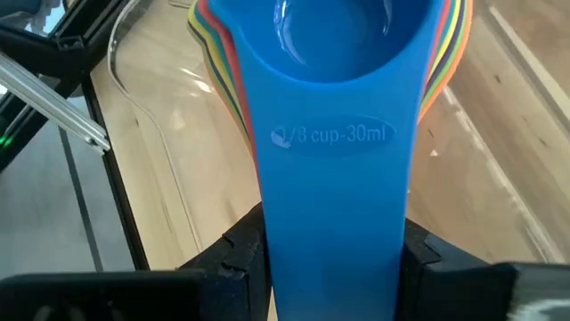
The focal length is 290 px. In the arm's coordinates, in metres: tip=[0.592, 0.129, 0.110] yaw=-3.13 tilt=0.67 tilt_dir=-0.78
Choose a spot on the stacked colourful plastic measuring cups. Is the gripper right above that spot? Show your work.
Stacked colourful plastic measuring cups: pixel (334, 106)
Going straight down, the gripper lands at: (381, 202)
Offset right in the picture ≈ 0.022 m, after correcting for the viewing angle (in raw pixels, the point is left of the landing spot)
Offset up in the picture ≈ 0.027 m
Picture right, in the arm's axes = (cos(yaw), sin(yaw)) = (cos(-3.13), sin(-3.13)) = (-1.000, -0.012)
Picture up, in the arm's axes = (-sin(yaw), cos(yaw)) = (0.012, -1.000)
Move = offset right × picture right + offset up × picture up = 0.022 × (-1.000, -0.012) + 0.027 × (0.012, -1.000) = (-0.022, -0.027) m
Target = tip + move = (0.592, 0.129) + (-0.022, -0.027) = (0.570, 0.102) m
Length of the move = √((-0.022)² + (-0.027)²) = 0.035 m
Lined up (within 0.02 m)? 0.035 ≥ 0.02, so no
